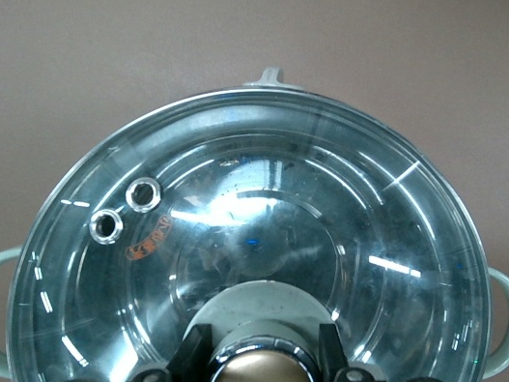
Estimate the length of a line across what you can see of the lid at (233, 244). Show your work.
Physical size ≈ 22.5 cm
Opposite edges: (24, 246), (479, 242)
Size in the image = √((479 - 24)² + (246 - 242)²) = 455 px
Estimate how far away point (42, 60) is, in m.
0.292
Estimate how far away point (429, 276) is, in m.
0.204
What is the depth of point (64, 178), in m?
0.175
